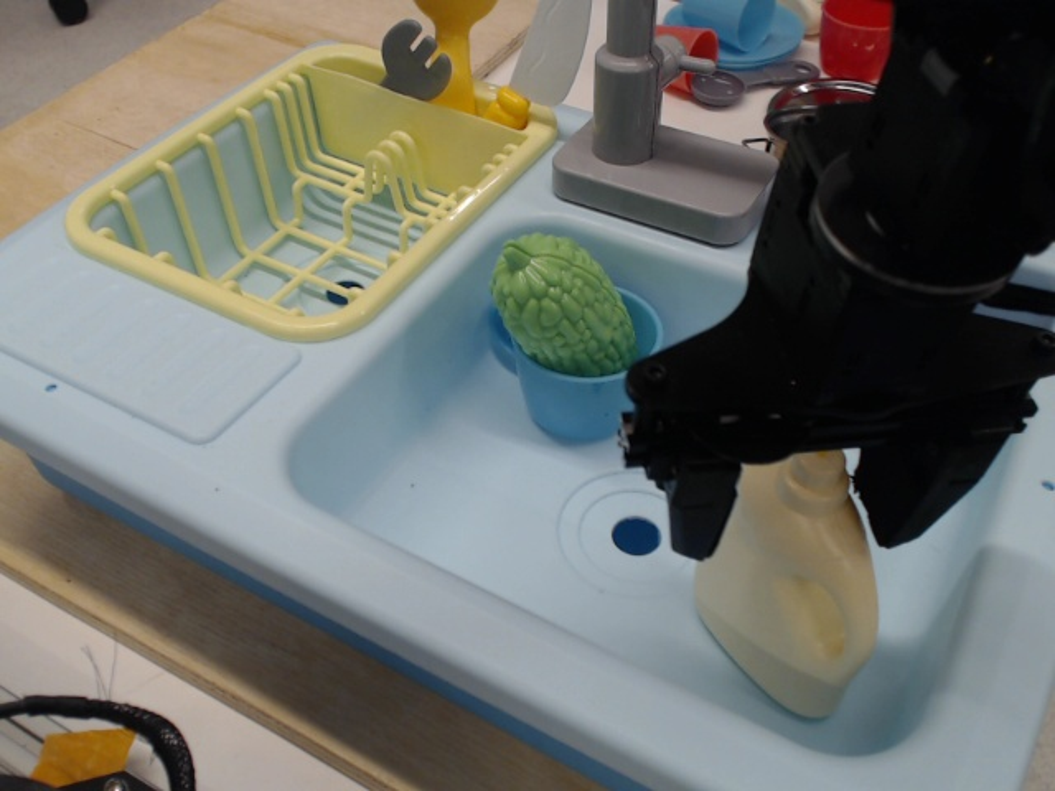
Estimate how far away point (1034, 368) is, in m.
0.225
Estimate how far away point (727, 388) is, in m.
0.217
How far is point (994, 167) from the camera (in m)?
0.161
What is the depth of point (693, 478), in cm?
22.5
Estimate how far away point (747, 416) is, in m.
0.235
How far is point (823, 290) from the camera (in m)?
0.203
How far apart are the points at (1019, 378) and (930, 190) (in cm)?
7.6
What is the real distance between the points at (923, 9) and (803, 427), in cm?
9.8
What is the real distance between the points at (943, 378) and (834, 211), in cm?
5.9
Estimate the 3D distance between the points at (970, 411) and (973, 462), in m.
0.013
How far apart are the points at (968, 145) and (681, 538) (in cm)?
12.1
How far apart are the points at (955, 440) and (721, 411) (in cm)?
5.5
